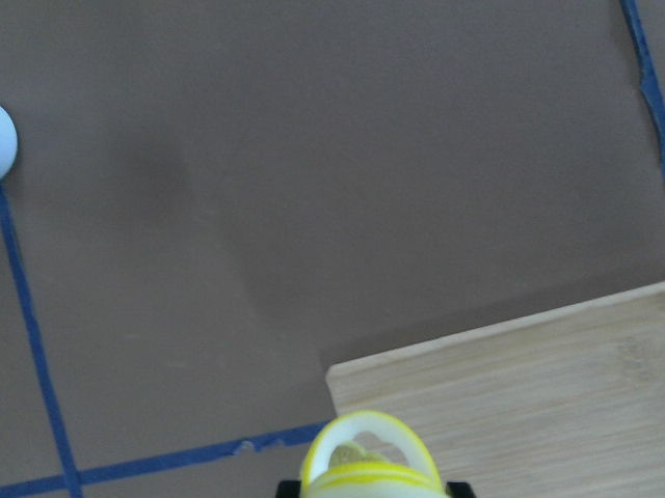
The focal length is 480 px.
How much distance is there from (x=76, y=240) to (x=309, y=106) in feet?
0.57

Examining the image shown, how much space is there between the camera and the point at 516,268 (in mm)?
272

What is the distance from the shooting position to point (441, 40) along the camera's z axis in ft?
0.88

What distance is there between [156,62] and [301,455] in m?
0.26

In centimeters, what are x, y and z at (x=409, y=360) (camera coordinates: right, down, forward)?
(4.3, 6.4, 27.1)

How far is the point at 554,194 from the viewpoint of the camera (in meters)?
0.26

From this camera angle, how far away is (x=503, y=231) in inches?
10.65

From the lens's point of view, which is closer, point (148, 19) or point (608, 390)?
point (608, 390)

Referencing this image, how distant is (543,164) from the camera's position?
0.26m

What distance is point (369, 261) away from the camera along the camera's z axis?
28.4 centimetres

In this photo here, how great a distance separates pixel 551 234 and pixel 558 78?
0.09 m

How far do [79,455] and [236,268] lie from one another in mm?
168

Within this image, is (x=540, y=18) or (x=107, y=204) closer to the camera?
(x=540, y=18)

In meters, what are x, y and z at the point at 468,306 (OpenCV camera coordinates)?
(0.077, 0.034, 0.277)

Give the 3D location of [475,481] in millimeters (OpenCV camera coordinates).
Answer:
(78, 130, 266)

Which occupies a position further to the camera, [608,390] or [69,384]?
[69,384]

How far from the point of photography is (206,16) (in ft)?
0.96

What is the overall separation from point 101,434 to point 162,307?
9.6cm

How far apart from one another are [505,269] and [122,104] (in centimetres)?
25.5

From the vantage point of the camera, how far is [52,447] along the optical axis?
1.052 feet

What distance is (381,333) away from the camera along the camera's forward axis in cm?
28.5
